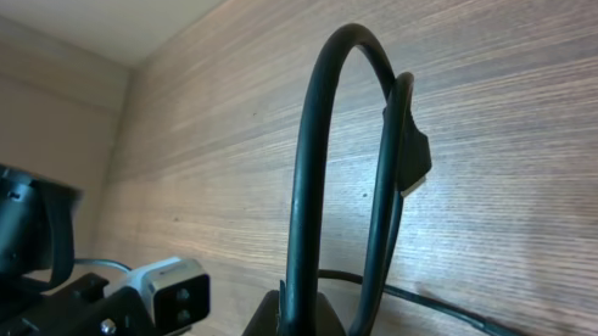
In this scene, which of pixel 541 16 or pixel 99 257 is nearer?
pixel 541 16

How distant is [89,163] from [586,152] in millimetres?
883

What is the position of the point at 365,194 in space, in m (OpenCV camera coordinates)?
(0.053, 0.021, 0.315)

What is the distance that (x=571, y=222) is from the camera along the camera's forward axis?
8.18 inches

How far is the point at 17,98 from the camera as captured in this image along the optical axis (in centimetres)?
77.9

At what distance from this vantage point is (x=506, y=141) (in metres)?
0.243

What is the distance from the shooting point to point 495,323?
224 mm

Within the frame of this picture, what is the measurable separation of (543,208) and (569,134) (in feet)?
0.143

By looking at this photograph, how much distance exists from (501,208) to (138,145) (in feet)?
2.210

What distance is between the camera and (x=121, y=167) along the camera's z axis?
79.6 cm

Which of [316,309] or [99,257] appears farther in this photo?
[99,257]

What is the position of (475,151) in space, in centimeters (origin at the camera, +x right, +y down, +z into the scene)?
(11.5, -1.1, 25.6)

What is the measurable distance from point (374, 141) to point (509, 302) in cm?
15.1

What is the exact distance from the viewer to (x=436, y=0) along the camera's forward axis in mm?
307

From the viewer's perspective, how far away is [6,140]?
2.500 feet

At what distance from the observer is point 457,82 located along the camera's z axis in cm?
27.7

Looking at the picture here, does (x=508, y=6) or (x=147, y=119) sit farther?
(x=147, y=119)

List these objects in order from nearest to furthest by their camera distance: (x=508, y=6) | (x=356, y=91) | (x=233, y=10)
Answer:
(x=508, y=6)
(x=356, y=91)
(x=233, y=10)

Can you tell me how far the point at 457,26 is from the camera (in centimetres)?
28.8

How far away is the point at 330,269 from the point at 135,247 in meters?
0.436

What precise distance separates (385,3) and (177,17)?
0.458 metres

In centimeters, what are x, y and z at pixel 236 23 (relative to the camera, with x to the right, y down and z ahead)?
(-8.8, -20.5, 55.9)

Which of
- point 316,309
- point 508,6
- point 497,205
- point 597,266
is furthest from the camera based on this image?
point 508,6
